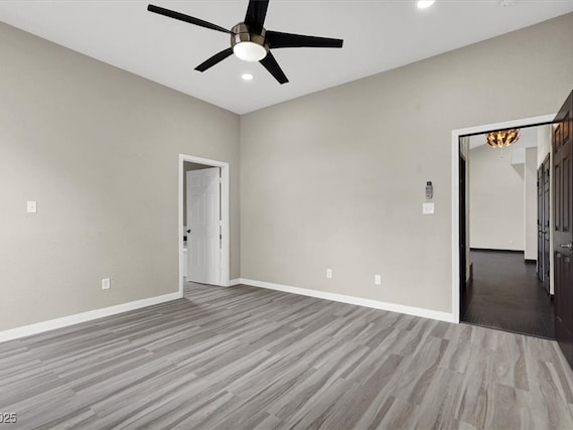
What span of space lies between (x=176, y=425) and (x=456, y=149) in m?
3.86

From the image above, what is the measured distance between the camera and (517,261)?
8.66 m

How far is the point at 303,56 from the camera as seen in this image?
3.86 m

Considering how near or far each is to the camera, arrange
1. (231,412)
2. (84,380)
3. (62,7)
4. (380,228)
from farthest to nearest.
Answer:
1. (380,228)
2. (62,7)
3. (84,380)
4. (231,412)

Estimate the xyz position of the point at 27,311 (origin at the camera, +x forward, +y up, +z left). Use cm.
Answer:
(326, -104, 279)

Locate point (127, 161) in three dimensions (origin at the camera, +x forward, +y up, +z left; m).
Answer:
(4.18, 0.73, 2.19)

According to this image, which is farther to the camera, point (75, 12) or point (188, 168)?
point (188, 168)

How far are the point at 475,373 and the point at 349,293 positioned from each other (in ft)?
6.91

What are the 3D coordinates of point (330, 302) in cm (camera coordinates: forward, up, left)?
(459, -131, -66)

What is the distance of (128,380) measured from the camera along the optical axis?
2383mm

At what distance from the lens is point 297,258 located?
514cm

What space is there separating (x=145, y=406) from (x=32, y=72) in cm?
363

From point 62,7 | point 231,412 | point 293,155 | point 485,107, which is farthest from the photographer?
point 293,155

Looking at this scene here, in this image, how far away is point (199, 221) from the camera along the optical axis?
6.02 metres

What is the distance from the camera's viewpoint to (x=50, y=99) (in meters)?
3.46

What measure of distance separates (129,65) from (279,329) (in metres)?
3.89

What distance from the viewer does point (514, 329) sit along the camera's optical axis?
344 centimetres

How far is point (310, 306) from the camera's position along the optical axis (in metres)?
4.38

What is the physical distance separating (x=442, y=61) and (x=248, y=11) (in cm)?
277

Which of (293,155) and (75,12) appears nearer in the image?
(75,12)

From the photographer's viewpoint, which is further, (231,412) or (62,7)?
(62,7)

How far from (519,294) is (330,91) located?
4.41 m

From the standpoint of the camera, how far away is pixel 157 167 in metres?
4.54
